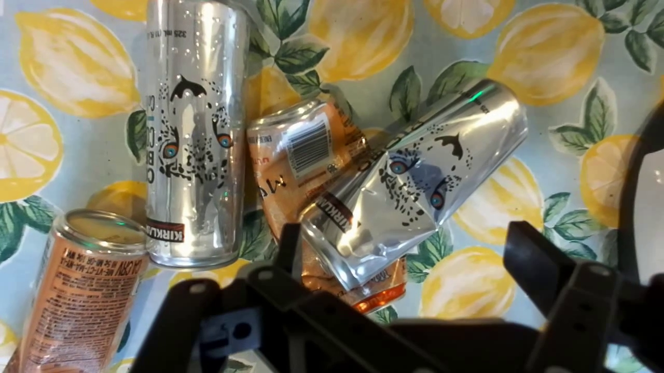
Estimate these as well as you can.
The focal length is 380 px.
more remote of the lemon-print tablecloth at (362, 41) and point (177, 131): lemon-print tablecloth at (362, 41)
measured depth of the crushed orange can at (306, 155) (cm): 23
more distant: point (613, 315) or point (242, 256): point (242, 256)
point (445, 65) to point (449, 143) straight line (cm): 9
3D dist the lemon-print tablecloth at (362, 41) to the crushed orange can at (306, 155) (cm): 10
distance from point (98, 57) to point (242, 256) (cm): 16
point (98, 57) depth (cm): 25
